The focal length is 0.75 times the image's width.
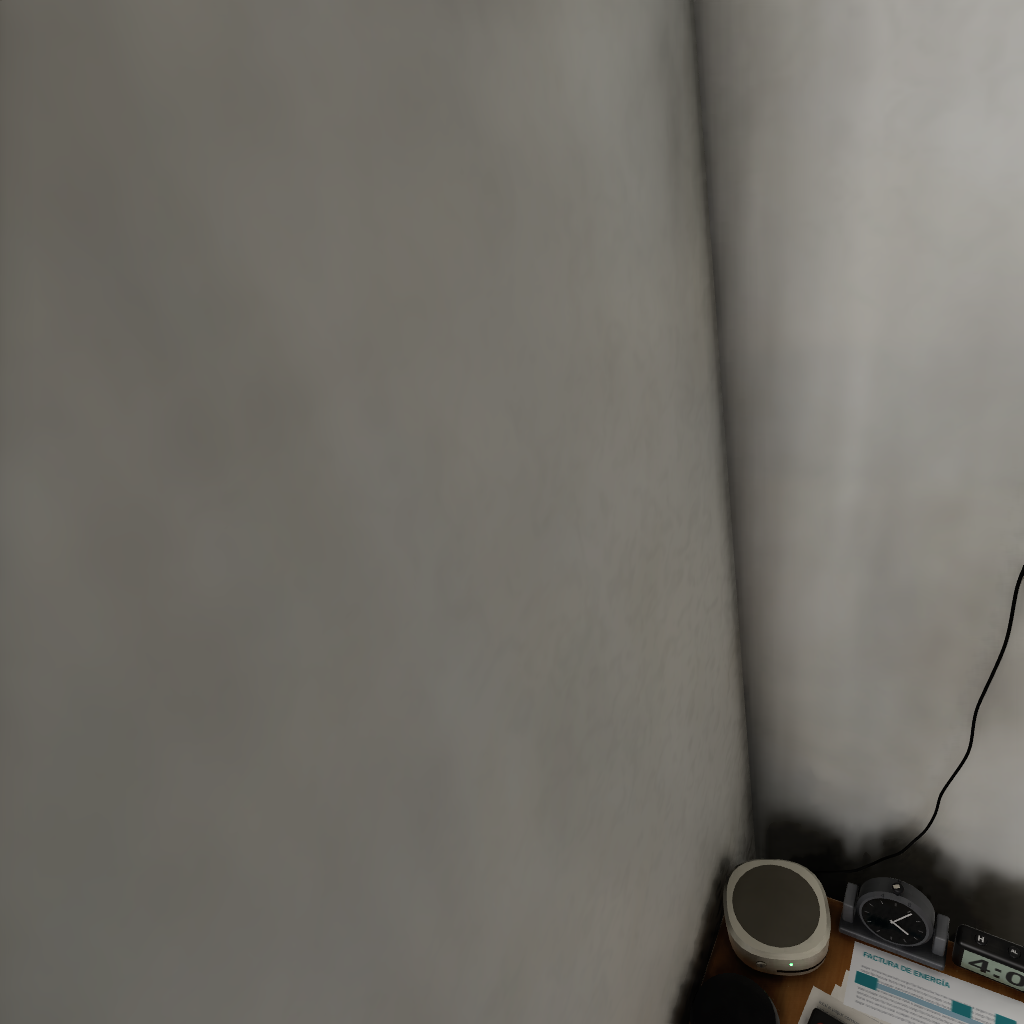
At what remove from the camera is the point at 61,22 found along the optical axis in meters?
0.231

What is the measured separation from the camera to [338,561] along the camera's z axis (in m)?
0.362

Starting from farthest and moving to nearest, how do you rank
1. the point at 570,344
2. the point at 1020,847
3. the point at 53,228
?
the point at 1020,847 > the point at 570,344 > the point at 53,228

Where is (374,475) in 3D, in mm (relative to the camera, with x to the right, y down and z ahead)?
(-66, -18, 375)

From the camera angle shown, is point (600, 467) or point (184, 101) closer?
point (184, 101)

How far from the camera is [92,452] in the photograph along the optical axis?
0.256 m

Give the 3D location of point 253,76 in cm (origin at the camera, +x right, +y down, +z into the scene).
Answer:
(-9.5, -16.1, 28.9)

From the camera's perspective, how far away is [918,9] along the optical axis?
565mm

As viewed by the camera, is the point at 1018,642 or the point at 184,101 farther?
the point at 1018,642

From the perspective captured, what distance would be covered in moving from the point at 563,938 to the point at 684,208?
626mm

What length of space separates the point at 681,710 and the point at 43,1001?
68.7 cm

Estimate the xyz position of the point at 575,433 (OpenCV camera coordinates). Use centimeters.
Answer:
(4.5, -5.5, 55.1)

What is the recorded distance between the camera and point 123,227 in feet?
0.836

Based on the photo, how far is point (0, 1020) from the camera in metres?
0.254

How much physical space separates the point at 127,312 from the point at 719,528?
2.407ft

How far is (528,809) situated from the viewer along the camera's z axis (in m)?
0.566

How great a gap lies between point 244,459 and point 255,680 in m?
0.093

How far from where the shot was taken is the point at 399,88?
13.99 inches

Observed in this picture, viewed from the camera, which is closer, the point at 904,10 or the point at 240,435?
the point at 240,435

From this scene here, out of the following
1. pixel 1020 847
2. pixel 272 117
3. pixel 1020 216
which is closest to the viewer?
pixel 272 117

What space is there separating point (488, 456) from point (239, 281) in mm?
194

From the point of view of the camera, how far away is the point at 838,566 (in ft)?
2.936

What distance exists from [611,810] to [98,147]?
0.644 metres
